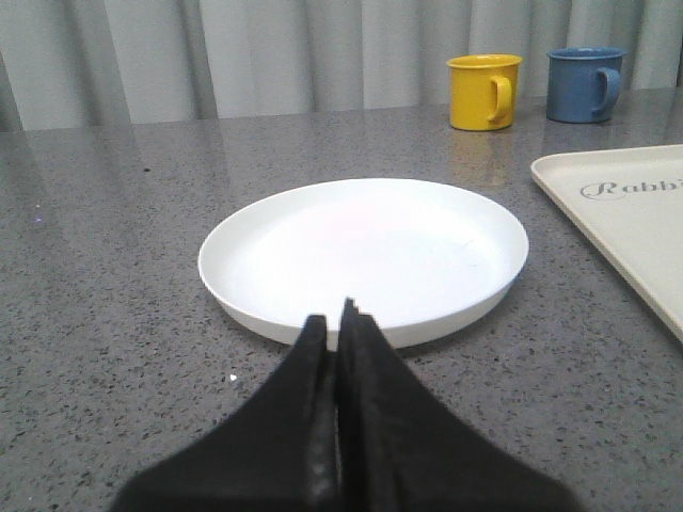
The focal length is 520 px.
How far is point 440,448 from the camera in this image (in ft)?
0.221

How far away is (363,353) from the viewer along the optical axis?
97 mm

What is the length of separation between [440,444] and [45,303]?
29.2 cm

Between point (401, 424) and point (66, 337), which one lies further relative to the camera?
point (66, 337)

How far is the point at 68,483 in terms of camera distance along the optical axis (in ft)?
0.604

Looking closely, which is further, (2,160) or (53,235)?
(2,160)

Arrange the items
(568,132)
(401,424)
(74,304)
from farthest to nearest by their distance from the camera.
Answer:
(568,132) → (74,304) → (401,424)

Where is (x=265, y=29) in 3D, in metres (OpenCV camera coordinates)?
(-0.096, -0.253, 0.655)

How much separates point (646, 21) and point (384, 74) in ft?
1.073

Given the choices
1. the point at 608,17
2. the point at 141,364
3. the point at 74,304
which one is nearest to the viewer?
the point at 141,364

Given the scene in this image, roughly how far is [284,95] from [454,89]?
0.776 ft

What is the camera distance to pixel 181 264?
332 millimetres

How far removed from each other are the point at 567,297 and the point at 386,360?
199 millimetres

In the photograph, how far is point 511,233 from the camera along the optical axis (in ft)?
0.972

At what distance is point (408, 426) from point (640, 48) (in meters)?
0.745

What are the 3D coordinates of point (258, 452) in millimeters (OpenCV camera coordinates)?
(-10, 27, 65)

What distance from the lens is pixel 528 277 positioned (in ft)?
0.931

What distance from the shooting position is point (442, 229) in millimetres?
339

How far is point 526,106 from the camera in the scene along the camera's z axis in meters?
0.644

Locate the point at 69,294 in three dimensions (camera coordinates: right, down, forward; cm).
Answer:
(-15.8, 3.6, 30.5)

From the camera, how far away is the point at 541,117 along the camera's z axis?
1.940ft

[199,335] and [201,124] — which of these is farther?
[201,124]

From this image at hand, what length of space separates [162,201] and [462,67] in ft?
1.052
